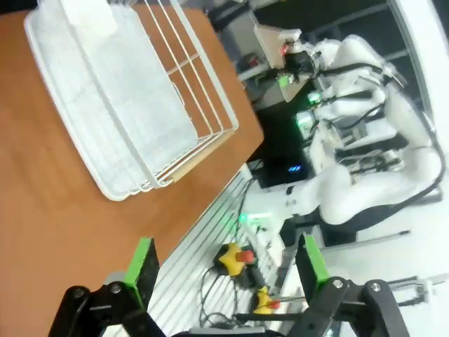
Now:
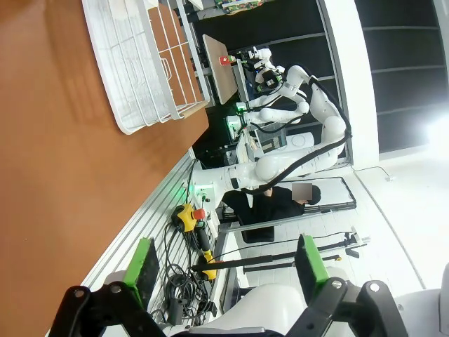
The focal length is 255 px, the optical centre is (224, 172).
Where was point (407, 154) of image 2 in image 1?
out of view
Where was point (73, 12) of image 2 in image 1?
[26, 71]
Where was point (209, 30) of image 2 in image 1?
[271, 18]
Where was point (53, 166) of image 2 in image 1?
[19, 269]
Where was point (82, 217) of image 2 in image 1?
hidden
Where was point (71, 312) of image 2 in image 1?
on the gripper
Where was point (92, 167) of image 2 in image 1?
[69, 256]
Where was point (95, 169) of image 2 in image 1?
[73, 257]
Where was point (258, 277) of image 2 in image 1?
hidden
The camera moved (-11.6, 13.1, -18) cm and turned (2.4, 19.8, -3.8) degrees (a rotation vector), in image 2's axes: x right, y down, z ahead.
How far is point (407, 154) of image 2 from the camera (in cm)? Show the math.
Match in image 1: out of view, so can't triangulate
Depth by eye ≈ 369.8 cm
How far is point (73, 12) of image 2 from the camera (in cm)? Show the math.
Match in image 1: (26, 71)
Lens distortion: too large to triangulate
Depth by eye ≈ 37.3 cm
